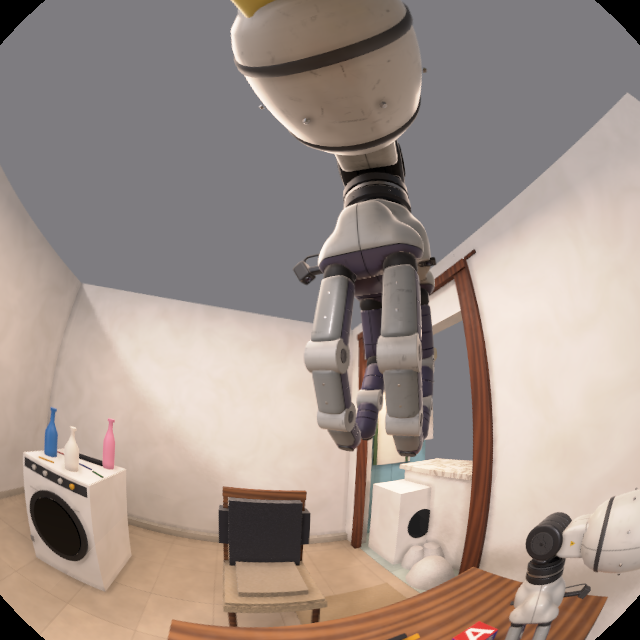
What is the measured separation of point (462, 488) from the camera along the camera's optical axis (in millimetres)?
1578

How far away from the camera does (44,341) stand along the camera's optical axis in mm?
1597

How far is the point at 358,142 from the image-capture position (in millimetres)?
180

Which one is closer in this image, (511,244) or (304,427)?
(511,244)

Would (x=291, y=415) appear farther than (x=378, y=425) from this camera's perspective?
No

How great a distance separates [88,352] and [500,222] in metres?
3.998

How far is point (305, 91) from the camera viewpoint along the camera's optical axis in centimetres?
12.1

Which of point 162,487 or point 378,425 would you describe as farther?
point 378,425

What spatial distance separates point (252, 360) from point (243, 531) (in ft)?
6.021

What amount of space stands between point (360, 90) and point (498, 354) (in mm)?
1481

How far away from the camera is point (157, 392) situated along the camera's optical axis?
2229mm

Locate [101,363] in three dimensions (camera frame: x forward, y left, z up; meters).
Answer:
(2.079, 2.447, -0.487)

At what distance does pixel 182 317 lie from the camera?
2.604m

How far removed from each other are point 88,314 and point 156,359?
1.154 meters

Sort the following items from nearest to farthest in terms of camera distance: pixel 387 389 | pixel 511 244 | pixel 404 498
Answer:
pixel 387 389 < pixel 511 244 < pixel 404 498

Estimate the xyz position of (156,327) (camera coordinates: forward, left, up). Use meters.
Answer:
(2.458, 1.842, -0.085)

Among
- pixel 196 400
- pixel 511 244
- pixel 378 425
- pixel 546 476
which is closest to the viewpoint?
pixel 546 476

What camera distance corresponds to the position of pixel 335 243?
0.222 m

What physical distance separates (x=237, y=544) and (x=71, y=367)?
8.722ft

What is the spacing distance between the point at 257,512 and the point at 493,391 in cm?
151.8

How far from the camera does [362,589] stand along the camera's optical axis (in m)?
1.158

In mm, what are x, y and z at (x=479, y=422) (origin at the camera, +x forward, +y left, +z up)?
(1168, -907, -583)

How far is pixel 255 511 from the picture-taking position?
3.779 ft
